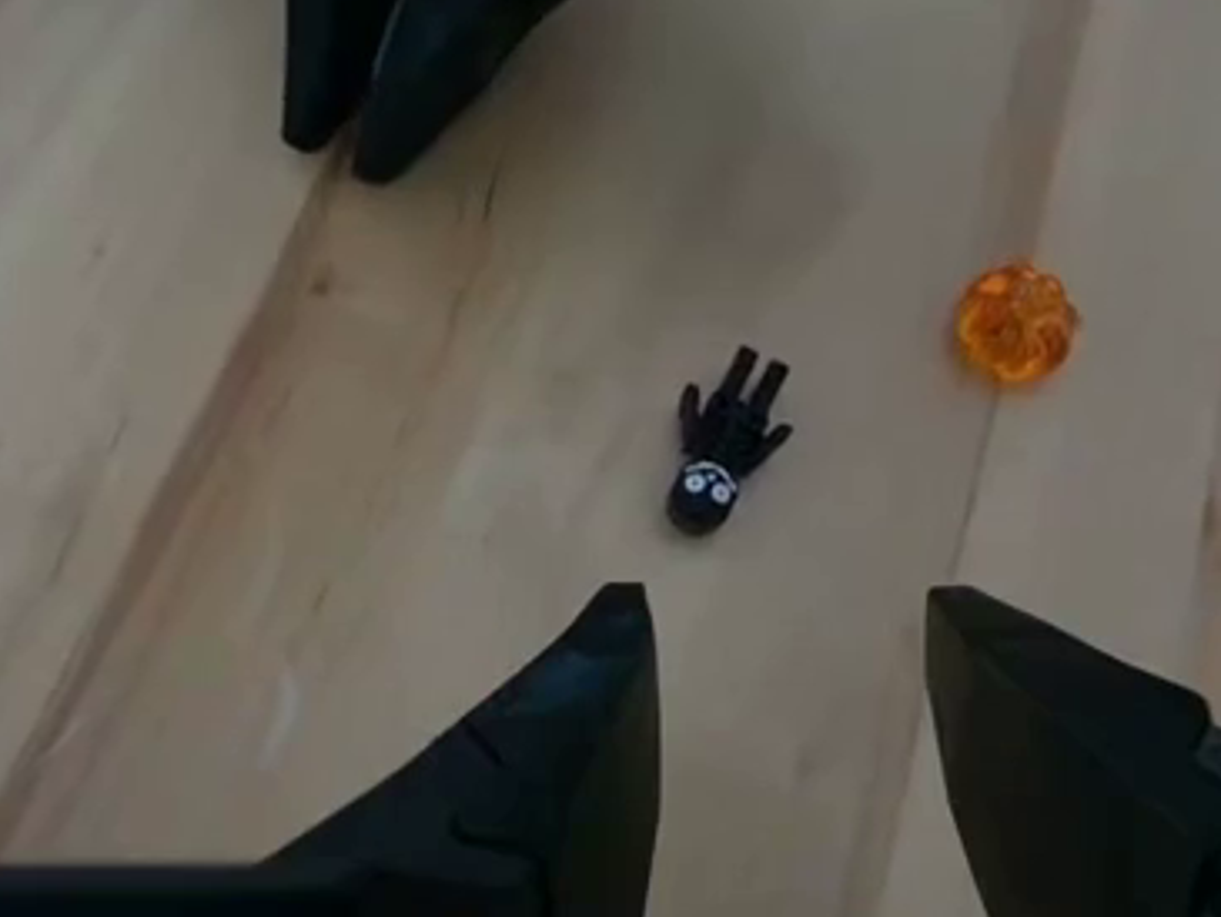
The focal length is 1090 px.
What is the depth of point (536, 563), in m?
0.192
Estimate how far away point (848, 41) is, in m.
0.238
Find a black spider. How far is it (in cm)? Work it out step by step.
Location: (730, 436)
Edges: (667, 506), (775, 362)
Apparent span = √((775 - 667)² + (506 - 362)²) = 180 px
Real span ≈ 3.5 cm
Depth = focal length · real span / apparent span = 1090 · 3.5 / 180 = 21.2 cm
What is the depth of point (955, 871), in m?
0.187
